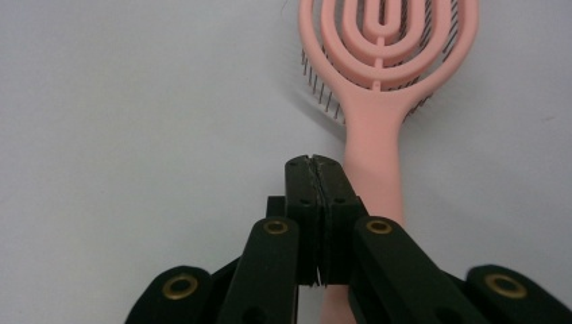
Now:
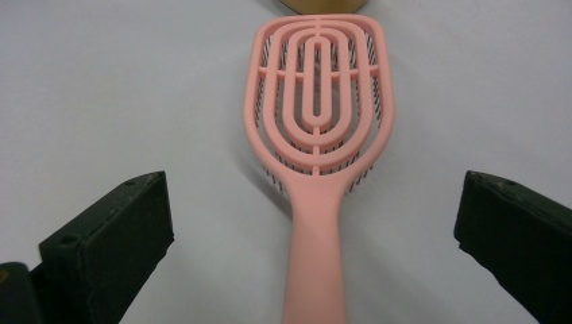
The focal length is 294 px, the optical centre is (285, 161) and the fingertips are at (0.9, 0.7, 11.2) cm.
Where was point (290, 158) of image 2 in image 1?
[349, 69]
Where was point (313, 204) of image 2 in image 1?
[373, 120]
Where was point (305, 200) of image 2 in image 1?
[363, 114]
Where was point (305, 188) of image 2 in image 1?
[363, 102]
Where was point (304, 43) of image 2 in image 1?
out of view
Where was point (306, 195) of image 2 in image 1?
[365, 109]
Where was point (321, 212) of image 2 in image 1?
[383, 127]
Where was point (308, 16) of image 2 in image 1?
out of view
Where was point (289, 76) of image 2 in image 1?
out of view
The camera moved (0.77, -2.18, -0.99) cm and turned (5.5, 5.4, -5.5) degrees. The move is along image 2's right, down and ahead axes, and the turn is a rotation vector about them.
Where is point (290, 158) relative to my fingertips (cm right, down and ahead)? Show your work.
Same point in image 1: (349, 69)
Lens distortion: small
Without the rotation = (349, 69) rotated by (-5.5, -5.4, 5.5) degrees = (326, 105)
Disparity in y = 105 - 158 = -53 px
Pixels from centre = 105 - 161 = -56 px
Depth = (focal length · move down - pixels from centre · move ahead) / disparity = (294 · (-2.18) - (-56) · (-0.99)) / (-53) = (-640.92 - 55.44) / (-53) = -696.36 / (-53) = 13.1 cm
Right of the camera = (x - centre x) · depth / focal length = (290 - 285) · 13.1 / 294 = 0.2 cm
Down from the camera = (y - centre y) · depth / focal length = (158 - 161) · 13.1 / 294 = -0.1 cm
From the fingertips = (right, down, depth) - fingertips = (0.2, -0.1, 13.1) - (0.9, 0.7, 11.2) = (-0.7, -0.8, 1.9) cm
Is that point where the fingertips would close? no
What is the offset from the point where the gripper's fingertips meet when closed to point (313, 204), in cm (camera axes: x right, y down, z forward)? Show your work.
Same point in image 1: (373, 120)
Lens distortion: small
Without the rotation = (373, 120) rotated by (-5.5, -5.4, 5.5) degrees = (345, 156)
Disparity in y = 156 - 204 = -48 px
Pixels from centre = 156 - 161 = -5 px
Depth = (focal length · move down - pixels from centre · move ahead) / disparity = (294 · (-2.18) - (-5) · (-0.99)) / (-48) = (-640.92 - 4.95) / (-48) = -645.87 / (-48) = 13.5 cm
Right of the camera = (x - centre x) · depth / focal length = (313 - 285) · 13.5 / 294 = 1.3 cm
Down from the camera = (y - centre y) · depth / focal length = (204 - 161) · 13.5 / 294 = 2.0 cm
From the fingertips = (right, down, depth) - fingertips = (1.3, 2.0, 13.5) - (0.9, 0.7, 11.2) = (0.4, 1.3, 2.3) cm
Is that point where the fingertips would close? no
